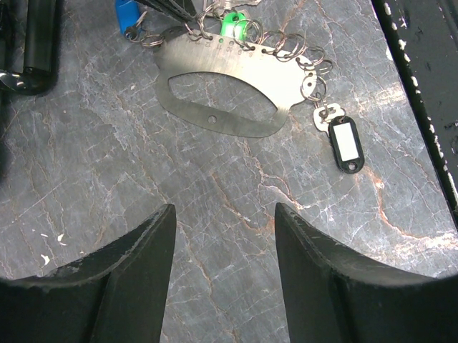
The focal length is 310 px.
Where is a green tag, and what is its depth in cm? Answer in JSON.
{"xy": [235, 17], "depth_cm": 27.8}
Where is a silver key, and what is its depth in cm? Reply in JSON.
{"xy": [323, 119], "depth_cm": 25.9}
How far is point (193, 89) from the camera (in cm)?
28.2
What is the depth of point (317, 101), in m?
0.26
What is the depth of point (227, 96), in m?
0.28
